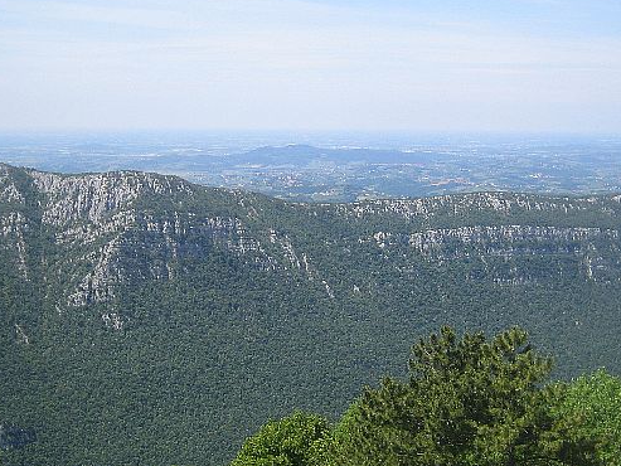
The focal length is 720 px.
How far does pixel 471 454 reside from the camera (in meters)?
17.6

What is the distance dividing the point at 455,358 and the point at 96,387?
67688mm

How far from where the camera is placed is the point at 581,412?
17049mm

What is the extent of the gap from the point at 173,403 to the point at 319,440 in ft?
168

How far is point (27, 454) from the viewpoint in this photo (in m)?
66.7

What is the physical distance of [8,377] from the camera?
77.3 metres

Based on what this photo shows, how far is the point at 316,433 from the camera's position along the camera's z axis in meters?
32.6

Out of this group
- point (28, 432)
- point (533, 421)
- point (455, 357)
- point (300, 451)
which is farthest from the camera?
point (28, 432)

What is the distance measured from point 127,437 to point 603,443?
60.3 metres

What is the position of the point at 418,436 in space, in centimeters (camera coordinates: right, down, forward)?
(275, 517, 1825)

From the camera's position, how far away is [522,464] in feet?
55.6

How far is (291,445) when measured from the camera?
30.9 meters

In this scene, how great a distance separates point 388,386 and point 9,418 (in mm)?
61097

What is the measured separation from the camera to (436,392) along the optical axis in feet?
60.0

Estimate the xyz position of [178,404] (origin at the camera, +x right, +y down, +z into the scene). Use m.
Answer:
(-14.48, 18.85, 78.64)

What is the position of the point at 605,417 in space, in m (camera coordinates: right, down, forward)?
(9.21, 5.77, 22.47)

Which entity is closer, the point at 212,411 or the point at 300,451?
the point at 300,451

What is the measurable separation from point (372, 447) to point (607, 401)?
347 inches

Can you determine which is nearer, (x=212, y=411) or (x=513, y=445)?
(x=513, y=445)

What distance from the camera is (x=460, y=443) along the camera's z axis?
18034 mm

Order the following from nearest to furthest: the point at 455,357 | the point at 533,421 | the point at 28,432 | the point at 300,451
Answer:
the point at 533,421 → the point at 455,357 → the point at 300,451 → the point at 28,432

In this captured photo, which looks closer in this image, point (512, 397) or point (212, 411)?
point (512, 397)

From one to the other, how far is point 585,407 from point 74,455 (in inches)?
2240
